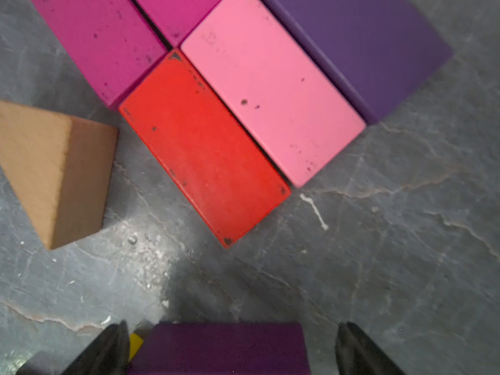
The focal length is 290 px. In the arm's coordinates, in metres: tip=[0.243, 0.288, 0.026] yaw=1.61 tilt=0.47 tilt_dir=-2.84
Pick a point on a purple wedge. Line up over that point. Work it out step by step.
Purple wedge: pixel (221, 362)
Going straight down, the gripper lands at: (234, 337)
Offset right in the picture ~ -0.003 m
Offset up in the picture ~ -0.004 m
Picture right, in the arm's axes = (cos(yaw), sin(yaw)) = (cos(1.61), sin(1.61)) = (-0.039, 0.999)
Picture up, in the arm's axes = (-sin(yaw), cos(yaw)) = (-0.999, -0.039)
Move = offset right * picture right + offset up * picture up = -0.003 * (-0.039, 0.999) + (-0.004) * (-0.999, -0.039) = (0.004, -0.003) m
Target = tip + move = (0.243, 0.288) + (0.004, -0.003) = (0.247, 0.285) m
Distance to move = sqrt(0.004**2 + (-0.003)**2) = 0.005 m
Lined up to begin with (within 0.02 m)? 0.005 < 0.02, so yes
